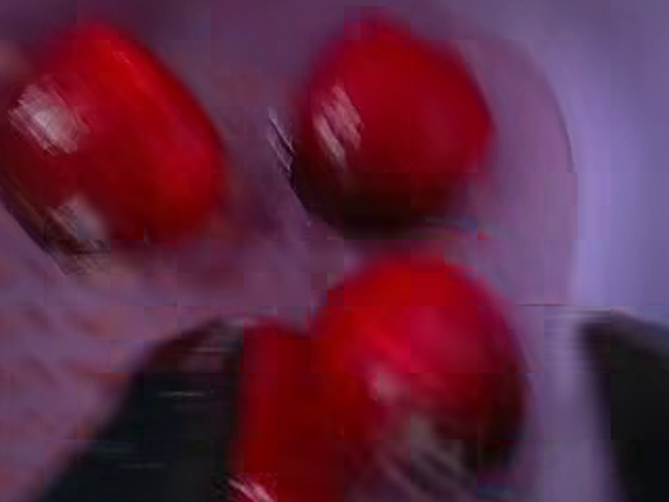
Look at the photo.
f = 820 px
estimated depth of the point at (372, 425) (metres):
0.103
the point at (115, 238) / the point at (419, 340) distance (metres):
0.044
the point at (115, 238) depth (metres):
0.113
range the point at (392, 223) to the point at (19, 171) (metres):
0.053
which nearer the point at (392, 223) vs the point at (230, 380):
point at (230, 380)
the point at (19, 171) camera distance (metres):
0.108
